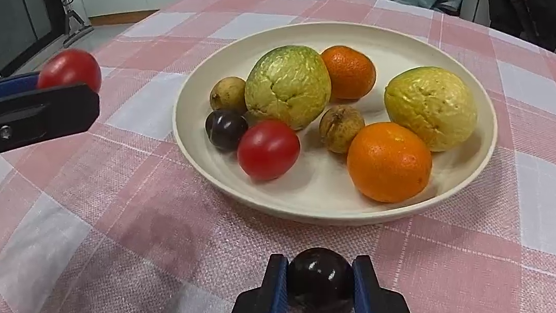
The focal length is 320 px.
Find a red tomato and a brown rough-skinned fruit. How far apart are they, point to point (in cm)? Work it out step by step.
Red tomato: pixel (271, 147), depth ≈ 14.7 cm
Brown rough-skinned fruit: pixel (342, 121), depth ≈ 15.8 cm
Offset in the image plane ≈ 3.7 cm
Depth offset = 15.8 − 14.7 = 1.1 cm
Total distance = √(offset in the image plane² + depth offset²) = √(3.7² + 1.1²) = 3.9 cm
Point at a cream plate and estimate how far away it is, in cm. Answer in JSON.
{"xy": [317, 191], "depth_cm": 15.8}
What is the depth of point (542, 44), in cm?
63.3
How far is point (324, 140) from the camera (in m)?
0.164
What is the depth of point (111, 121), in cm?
20.8
